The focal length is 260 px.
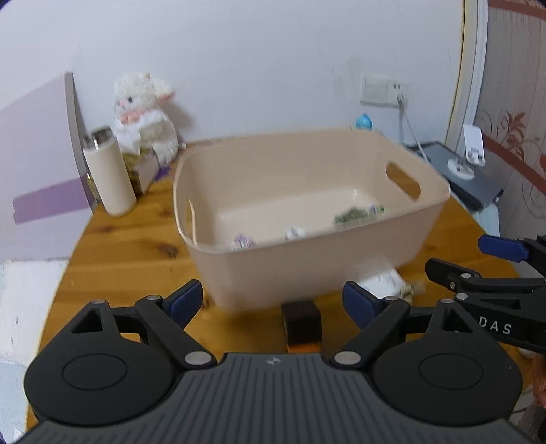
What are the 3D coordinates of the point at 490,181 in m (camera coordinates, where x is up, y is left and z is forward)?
(0.123, -0.656, 0.554)

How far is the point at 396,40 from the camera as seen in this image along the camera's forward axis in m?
0.509

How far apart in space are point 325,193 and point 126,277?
0.326 metres

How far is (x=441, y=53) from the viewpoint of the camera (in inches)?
20.79

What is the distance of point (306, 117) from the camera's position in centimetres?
64.0

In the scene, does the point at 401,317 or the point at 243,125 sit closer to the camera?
the point at 401,317

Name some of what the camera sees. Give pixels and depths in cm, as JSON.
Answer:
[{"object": "beige plastic bin", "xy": [340, 263], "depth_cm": 22.4}, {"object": "white plush rabbit", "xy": [143, 113], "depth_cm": 45.5}, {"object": "white packet", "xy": [384, 283], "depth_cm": 26.7}, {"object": "cream bottle", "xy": [108, 174], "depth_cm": 34.6}]

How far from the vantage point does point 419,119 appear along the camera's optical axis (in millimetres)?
681

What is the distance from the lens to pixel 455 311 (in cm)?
7.6

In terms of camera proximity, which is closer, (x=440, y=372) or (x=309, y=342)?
(x=440, y=372)

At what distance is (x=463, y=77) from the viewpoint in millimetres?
569

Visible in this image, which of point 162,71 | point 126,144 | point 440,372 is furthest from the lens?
point 162,71

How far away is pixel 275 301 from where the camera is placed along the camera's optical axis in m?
0.242

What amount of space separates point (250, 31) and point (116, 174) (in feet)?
1.418

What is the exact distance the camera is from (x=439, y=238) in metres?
0.338

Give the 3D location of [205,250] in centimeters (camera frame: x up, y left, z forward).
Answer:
(-2.1, 4.8, 17.5)

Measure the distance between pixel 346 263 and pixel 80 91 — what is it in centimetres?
72.4

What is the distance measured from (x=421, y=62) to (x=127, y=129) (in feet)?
2.643
